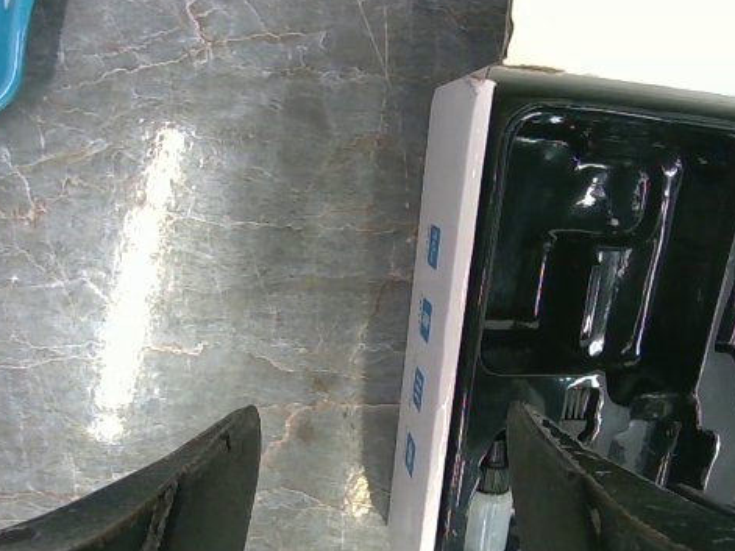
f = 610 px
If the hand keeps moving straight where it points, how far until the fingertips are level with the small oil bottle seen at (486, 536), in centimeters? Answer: 1.9 centimeters
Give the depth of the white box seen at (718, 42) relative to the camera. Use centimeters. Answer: 20.1 centimeters
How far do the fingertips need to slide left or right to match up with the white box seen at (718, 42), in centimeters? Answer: 11.1 centimeters right
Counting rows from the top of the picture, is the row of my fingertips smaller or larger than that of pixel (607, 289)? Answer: Larger
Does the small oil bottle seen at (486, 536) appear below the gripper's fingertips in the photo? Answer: Yes
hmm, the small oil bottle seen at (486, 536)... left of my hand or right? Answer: Right
